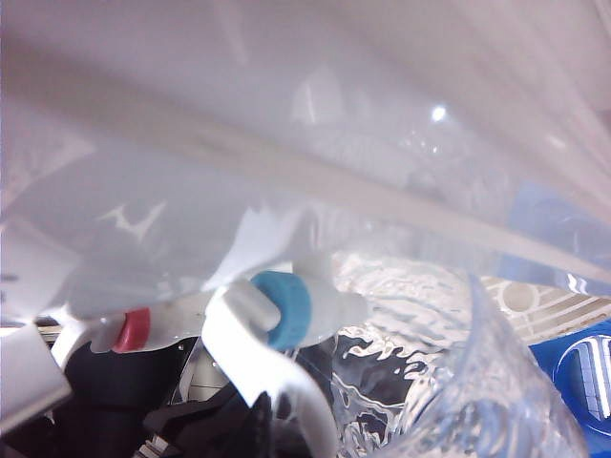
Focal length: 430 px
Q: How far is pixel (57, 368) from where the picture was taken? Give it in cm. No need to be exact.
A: It's 12 centimeters away.
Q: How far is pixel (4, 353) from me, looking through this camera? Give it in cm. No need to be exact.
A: Looks like 11 centimeters.
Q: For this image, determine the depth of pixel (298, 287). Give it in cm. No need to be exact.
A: 13 centimeters from the camera.
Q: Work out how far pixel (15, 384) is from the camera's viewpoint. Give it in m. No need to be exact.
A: 0.11 meters.
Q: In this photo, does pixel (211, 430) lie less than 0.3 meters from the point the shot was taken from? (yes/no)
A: yes
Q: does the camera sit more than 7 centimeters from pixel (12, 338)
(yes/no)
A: yes
